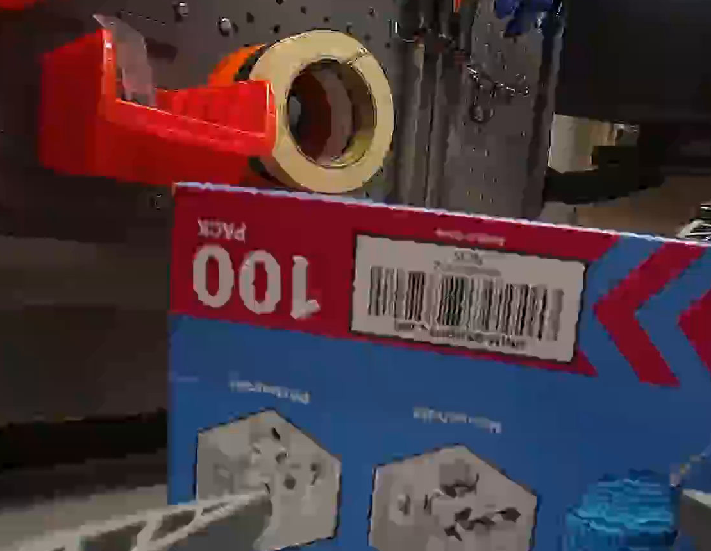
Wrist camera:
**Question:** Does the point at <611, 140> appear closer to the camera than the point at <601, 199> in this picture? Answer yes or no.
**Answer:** no

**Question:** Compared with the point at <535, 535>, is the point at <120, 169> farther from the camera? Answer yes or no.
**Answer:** yes

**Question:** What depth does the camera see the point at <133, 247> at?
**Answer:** roughly 0.513 meters

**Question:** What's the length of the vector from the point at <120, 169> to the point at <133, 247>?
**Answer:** roughly 0.163 meters

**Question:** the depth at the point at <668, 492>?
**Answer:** roughly 0.144 meters

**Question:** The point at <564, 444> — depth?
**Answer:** roughly 0.150 meters

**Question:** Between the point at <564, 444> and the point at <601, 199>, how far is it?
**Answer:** roughly 0.683 meters

